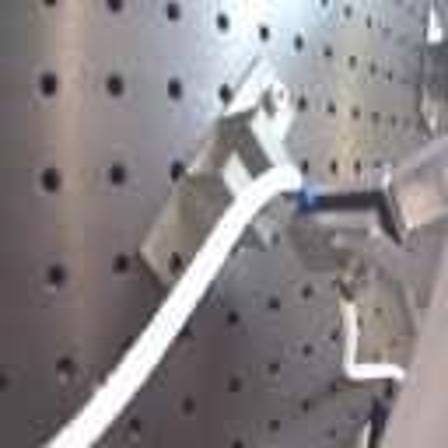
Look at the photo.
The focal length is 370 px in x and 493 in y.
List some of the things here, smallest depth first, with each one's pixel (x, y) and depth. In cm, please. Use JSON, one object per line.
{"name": "metal pegboard", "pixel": [99, 99], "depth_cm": 12.1}
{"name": "gray metal bracket", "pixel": [246, 141], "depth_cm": 13.3}
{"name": "white cable", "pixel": [358, 372], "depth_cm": 21.8}
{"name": "gray metal bracket", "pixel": [435, 68], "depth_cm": 27.6}

